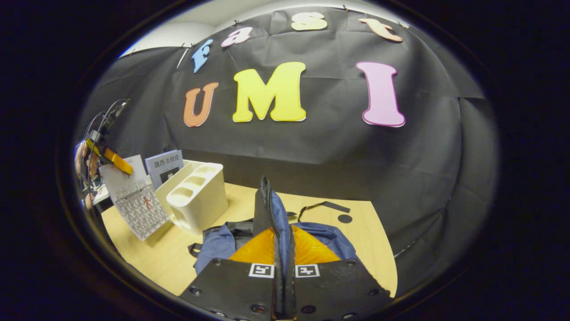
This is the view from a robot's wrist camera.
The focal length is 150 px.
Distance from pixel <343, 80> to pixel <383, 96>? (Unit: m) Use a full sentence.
A string stretched from pixel <383, 96> to pixel <343, 80> would measure 0.164 metres.
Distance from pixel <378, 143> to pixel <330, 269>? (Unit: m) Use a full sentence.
A string stretched from pixel <330, 269> to pixel <378, 143> would measure 0.517 metres.
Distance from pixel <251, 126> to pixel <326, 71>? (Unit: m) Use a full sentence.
A string stretched from pixel <326, 71> to pixel <251, 126> would measure 0.426 metres.
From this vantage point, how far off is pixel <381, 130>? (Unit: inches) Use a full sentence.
Measured from the camera, pixel <381, 130> is 15.9 inches away.
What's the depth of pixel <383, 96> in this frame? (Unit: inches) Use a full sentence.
Pixel <383, 96> appears at a camera distance of 13.7 inches.
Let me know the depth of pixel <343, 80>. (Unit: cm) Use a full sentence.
In this image, the depth of pixel <343, 80> is roughly 40.4 centimetres.
